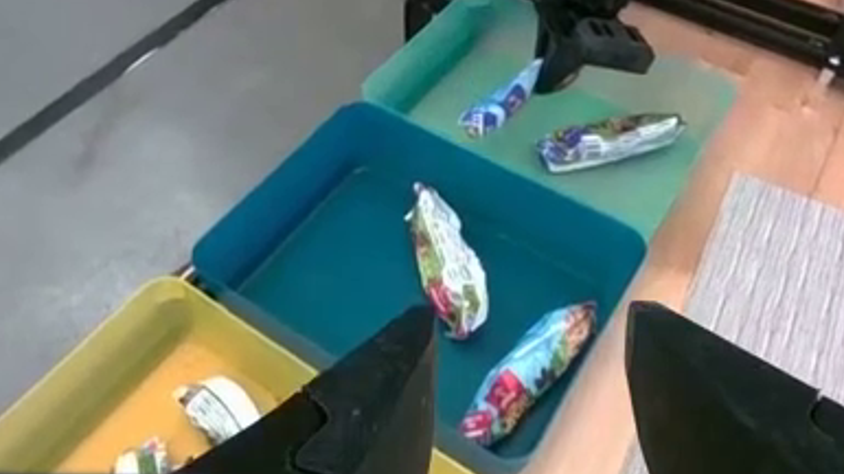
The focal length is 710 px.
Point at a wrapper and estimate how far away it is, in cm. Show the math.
Pixel: (450, 268)
Edges: (419, 272), (468, 247)
Span in pixels = √((468 - 419)² + (272 - 247)²) = 55 px
Real span ≈ 3.9 cm
Distance = focal length · real span / span in pixels = 710 · 3.9 / 55 = 50.3 cm
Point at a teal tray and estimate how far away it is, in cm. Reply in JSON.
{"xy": [470, 49], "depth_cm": 68.6}
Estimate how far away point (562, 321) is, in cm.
48.1
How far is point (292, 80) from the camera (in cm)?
196.6
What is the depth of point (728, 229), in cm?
56.4
